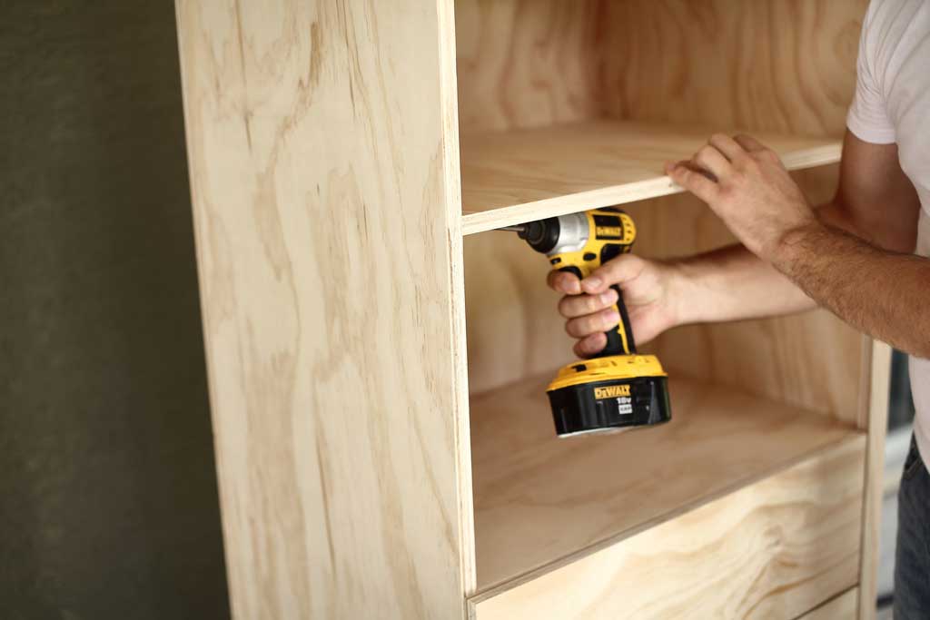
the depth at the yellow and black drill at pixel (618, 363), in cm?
163.5

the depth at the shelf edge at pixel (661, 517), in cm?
164.5

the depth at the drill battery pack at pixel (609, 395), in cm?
160.3

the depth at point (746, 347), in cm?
202.0

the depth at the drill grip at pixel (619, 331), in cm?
168.6

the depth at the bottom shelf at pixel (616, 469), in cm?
180.1

